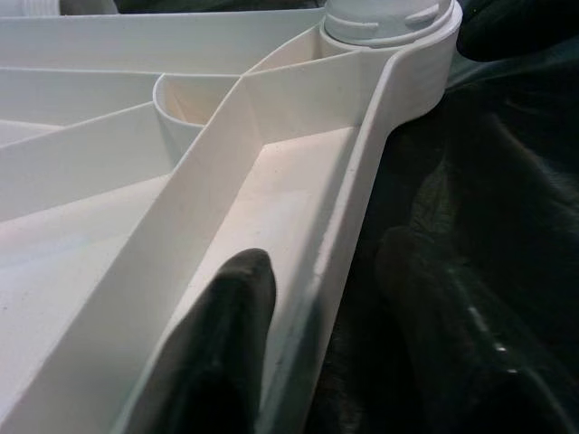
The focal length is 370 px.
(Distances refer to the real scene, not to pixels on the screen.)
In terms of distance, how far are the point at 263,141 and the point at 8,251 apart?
13.2cm

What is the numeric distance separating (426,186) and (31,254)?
0.179 m

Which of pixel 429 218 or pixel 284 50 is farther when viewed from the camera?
pixel 284 50

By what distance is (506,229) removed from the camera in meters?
0.121

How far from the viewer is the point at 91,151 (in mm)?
174

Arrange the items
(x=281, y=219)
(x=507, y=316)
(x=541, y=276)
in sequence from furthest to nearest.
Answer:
(x=281, y=219)
(x=541, y=276)
(x=507, y=316)

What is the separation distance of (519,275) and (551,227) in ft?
0.075

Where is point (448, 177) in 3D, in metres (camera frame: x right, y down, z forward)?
(0.062, -0.015, 0.145)

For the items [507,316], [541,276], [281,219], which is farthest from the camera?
[281,219]

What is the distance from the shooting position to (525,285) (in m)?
0.107

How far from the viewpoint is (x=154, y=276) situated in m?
0.118

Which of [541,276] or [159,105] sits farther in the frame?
[159,105]

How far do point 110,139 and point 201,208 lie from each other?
67 millimetres

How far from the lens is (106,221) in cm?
17.5

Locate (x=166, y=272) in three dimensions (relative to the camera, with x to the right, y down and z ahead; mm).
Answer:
(-44, 19, 124)

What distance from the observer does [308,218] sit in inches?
5.77

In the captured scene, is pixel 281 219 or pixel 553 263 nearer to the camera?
pixel 553 263

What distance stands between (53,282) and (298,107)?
0.442 feet

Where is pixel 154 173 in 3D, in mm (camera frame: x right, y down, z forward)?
(-71, -22, 185)

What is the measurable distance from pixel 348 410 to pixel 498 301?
0.048 metres

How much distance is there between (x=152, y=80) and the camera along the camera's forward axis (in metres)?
0.185

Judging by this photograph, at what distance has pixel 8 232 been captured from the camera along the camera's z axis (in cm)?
17.9

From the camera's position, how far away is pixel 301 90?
17.2 cm
